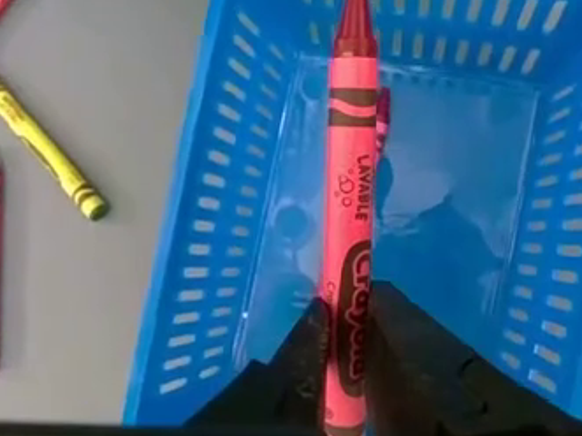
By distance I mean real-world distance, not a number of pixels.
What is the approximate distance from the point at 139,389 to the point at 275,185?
0.086 m

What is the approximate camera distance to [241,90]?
175mm

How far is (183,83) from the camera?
8.51 inches

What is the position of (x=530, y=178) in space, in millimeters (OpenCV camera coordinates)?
(78, -13, 189)

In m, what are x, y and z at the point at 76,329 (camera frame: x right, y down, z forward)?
(-0.084, 0.043, 0.218)

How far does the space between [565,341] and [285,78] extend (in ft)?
0.400

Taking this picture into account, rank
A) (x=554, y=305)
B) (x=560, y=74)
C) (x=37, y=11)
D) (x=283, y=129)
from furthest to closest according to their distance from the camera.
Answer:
(x=37, y=11) → (x=283, y=129) → (x=560, y=74) → (x=554, y=305)

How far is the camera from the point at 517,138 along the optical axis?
19.2 cm

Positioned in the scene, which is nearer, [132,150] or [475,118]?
[475,118]

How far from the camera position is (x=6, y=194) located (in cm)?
22.7

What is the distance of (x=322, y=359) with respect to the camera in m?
0.075

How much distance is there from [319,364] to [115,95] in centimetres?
17.8

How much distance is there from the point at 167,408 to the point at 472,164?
0.125m

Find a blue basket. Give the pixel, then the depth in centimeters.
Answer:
[440,125], 19.6 centimeters

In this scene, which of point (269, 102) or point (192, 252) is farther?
point (269, 102)

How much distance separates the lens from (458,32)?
0.174 metres

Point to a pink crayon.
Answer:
(350,194)

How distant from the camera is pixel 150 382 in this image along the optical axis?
0.511 feet

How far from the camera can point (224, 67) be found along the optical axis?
0.163 meters
